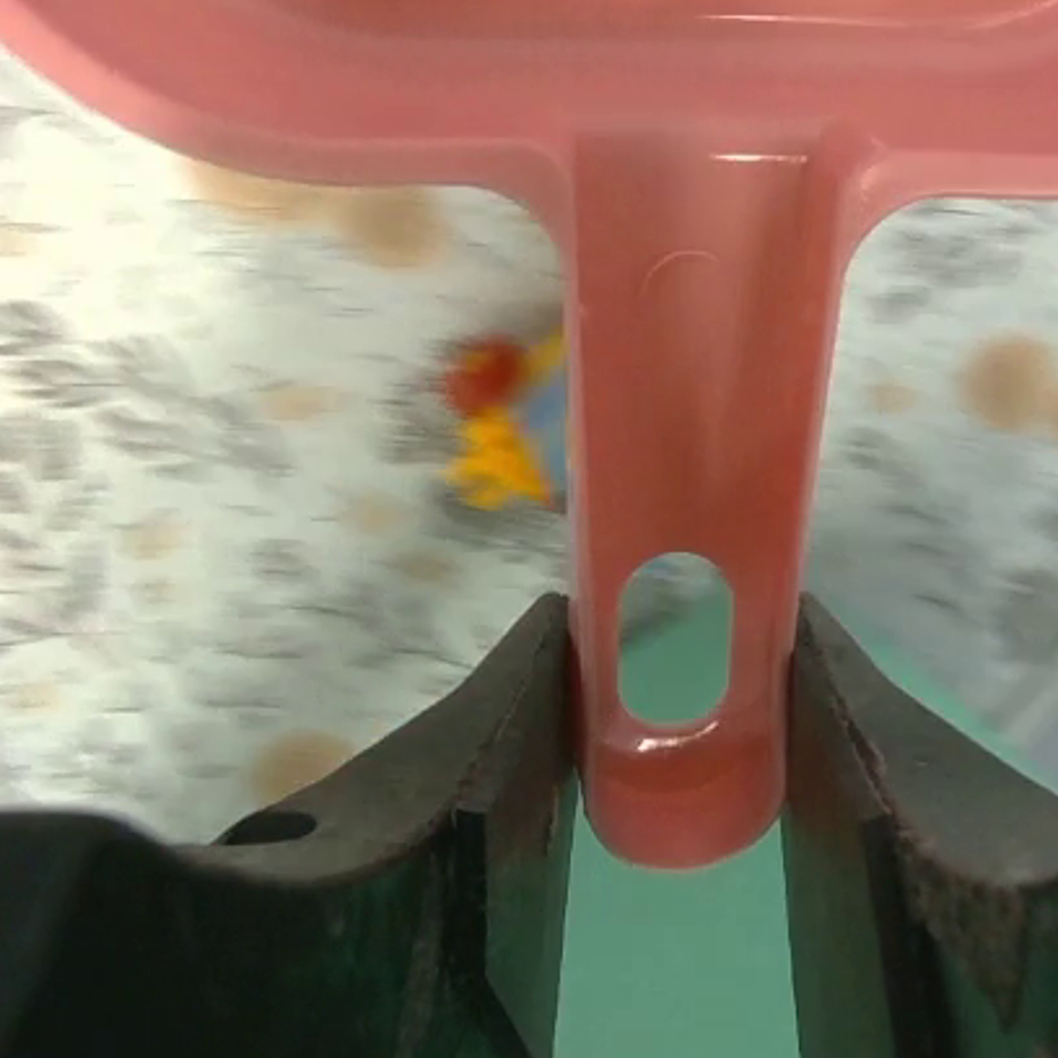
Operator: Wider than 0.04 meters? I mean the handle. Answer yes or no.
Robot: No
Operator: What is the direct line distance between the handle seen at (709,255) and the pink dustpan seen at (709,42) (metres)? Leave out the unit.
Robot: 0.026
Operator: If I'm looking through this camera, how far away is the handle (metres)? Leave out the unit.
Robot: 0.104
